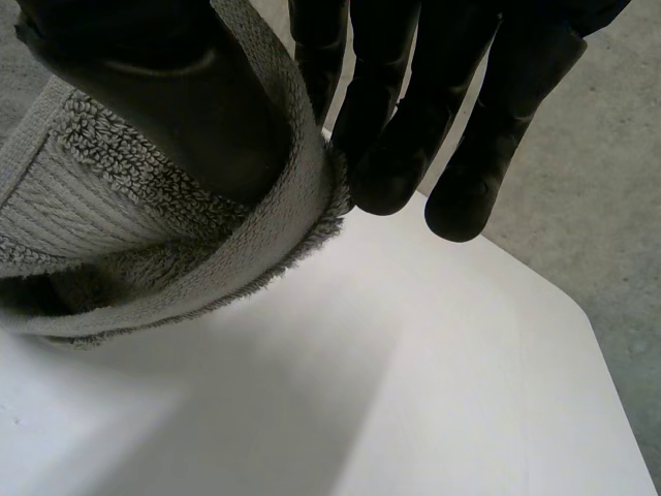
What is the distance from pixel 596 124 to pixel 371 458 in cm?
55.4

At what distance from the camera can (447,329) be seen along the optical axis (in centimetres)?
35.2

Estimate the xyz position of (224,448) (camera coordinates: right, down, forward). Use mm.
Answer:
(-45, 90, 178)

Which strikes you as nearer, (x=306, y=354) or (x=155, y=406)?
(x=155, y=406)

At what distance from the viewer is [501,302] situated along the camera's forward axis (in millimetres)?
463

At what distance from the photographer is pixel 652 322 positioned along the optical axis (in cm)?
59.7

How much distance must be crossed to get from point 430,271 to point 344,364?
0.20 m

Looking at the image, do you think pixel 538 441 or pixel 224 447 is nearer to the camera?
pixel 224 447

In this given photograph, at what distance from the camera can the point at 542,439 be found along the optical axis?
0.980 feet

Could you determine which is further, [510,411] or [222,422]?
[510,411]

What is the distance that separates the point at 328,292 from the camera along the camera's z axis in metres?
0.31

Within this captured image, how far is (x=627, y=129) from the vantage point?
53.7 cm

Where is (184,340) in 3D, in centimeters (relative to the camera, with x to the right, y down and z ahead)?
(-7.3, 4.9, 20.9)

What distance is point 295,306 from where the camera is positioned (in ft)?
0.92

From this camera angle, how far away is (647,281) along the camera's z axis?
584 mm

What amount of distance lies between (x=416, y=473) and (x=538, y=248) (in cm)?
50.9

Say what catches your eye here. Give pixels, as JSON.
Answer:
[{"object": "towel", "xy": [62, 196]}]

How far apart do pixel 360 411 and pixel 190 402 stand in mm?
98
